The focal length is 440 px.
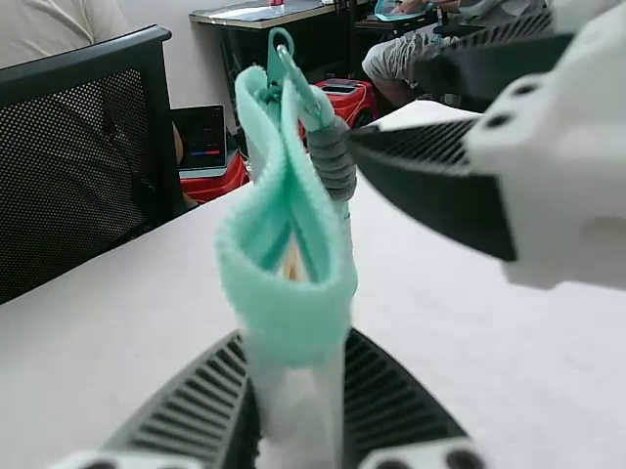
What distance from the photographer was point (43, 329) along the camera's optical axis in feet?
1.17

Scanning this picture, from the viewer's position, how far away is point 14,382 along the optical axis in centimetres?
31.8

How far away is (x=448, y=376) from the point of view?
28.4cm

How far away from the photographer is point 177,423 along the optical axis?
0.289 feet

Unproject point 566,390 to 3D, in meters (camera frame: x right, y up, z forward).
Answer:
(0.154, -0.095, 0.269)

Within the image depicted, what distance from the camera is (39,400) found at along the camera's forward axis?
0.30m

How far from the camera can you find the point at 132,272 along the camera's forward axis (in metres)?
0.40

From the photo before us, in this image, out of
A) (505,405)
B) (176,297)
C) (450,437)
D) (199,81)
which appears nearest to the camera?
(450,437)

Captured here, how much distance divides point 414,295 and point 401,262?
3.9cm

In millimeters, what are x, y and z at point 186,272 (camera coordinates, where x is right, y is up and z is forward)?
(-113, -34, 390)

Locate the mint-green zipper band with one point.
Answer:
[285,283]

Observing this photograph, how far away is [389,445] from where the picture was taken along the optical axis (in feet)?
0.27

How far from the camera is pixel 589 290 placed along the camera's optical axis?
13.03 inches

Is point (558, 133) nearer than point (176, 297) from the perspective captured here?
Yes

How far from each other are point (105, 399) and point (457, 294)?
26.1cm

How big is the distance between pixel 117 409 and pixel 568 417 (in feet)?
0.91

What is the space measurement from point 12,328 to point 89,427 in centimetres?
13.8

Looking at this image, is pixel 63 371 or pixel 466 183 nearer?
pixel 466 183
